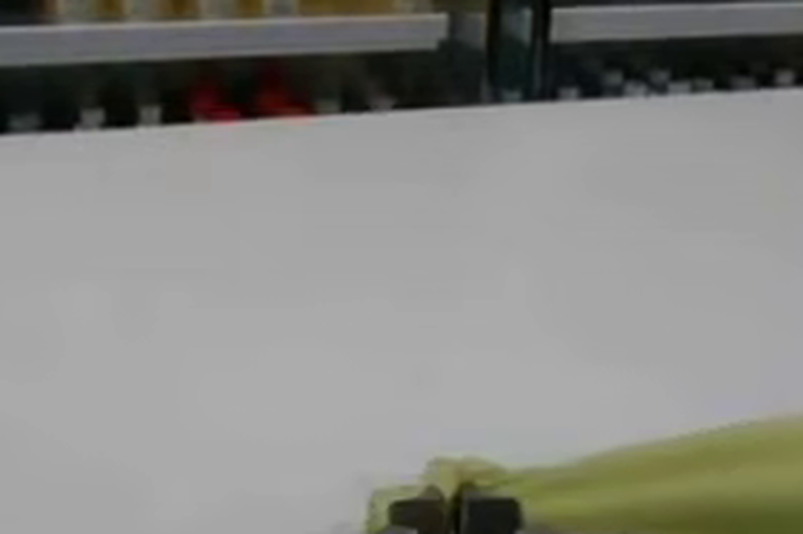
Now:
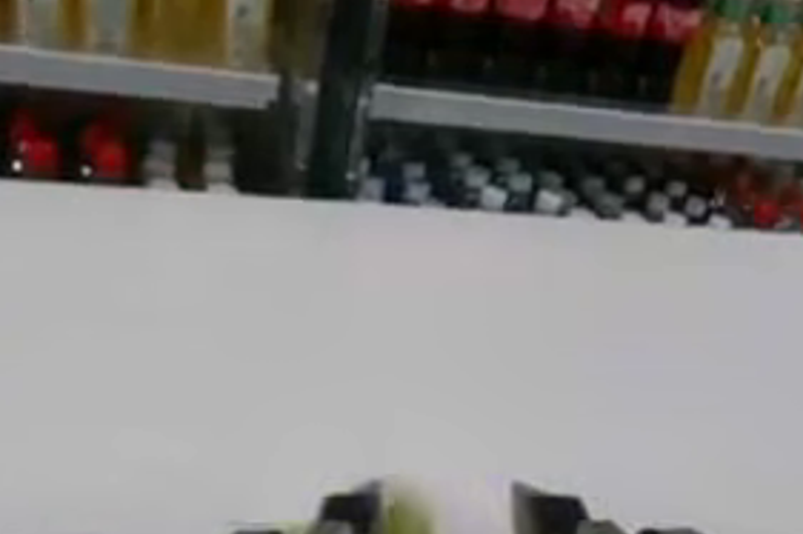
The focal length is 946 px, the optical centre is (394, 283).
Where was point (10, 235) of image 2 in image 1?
[375, 161]
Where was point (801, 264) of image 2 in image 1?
out of view
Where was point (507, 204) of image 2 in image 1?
hidden
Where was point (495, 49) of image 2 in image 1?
out of view
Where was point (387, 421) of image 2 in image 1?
out of view
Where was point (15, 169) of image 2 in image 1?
hidden
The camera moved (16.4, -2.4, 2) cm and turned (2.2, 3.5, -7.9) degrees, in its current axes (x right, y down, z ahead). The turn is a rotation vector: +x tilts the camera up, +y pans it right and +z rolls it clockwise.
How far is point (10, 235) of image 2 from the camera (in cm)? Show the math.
In image 1: (375, 161)
Lens distortion: small
With the camera's turn undone = (375, 161) rotated by (-2.2, -3.5, 7.9) degrees = (332, 192)
Parallax in x = 332 - 10 = 322 px
Pixels from centre = 332 - 394 = -62 px
Depth = (focal length · move right - pixels from centre · move ahead) / parallax = (946 · 16.4 - (-62) · 2) / 322 = (15514.4 - (-124)) / 322 = 15638.4 / 322 = 48.6 cm
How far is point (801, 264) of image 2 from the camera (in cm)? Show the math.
In image 1: out of view, so can't triangulate
Estimated depth ≈ 66.1 cm
